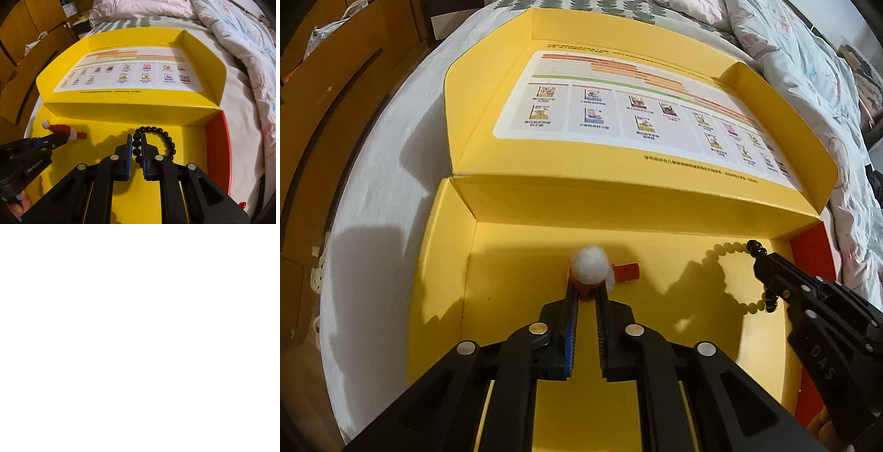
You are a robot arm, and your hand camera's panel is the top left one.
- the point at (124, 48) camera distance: 253 millimetres.
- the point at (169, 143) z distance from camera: 144 millimetres.
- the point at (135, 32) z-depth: 259 millimetres.
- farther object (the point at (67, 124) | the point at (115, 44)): The point at (115, 44).
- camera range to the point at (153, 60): 191 millimetres.
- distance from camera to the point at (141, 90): 143 millimetres.
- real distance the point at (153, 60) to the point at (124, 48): 114 millimetres.
